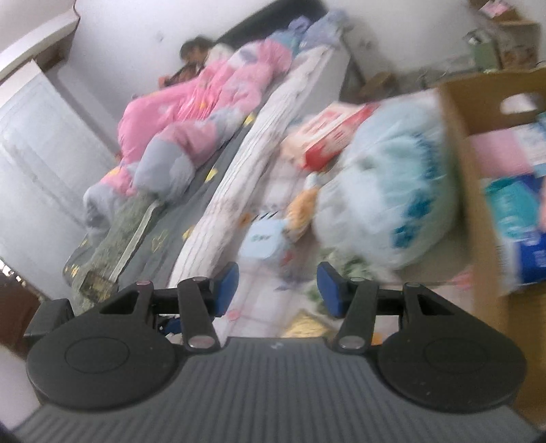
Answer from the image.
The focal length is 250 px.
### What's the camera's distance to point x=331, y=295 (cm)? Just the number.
9.5

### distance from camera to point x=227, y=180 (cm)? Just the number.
55.3

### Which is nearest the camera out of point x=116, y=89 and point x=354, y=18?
point x=354, y=18

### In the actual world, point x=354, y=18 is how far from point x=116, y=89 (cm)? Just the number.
308.6

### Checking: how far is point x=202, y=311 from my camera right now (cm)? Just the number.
7.0

